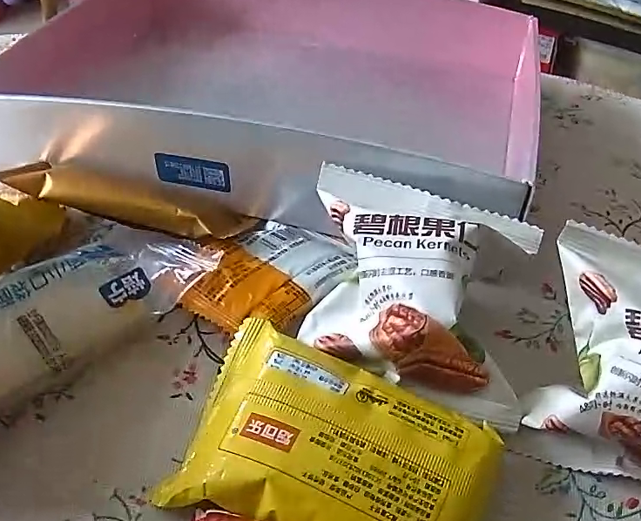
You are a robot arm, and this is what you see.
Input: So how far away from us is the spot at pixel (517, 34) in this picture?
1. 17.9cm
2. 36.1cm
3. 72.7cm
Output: 2
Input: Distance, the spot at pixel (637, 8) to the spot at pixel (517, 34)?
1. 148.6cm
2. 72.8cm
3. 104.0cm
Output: 2
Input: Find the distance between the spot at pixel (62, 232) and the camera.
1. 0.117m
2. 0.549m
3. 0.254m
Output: 3
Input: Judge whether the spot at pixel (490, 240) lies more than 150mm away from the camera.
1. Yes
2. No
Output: 1
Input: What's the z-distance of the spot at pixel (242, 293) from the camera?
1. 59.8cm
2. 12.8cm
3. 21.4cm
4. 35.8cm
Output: 3
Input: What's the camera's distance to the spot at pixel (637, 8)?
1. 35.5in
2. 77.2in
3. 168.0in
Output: 1
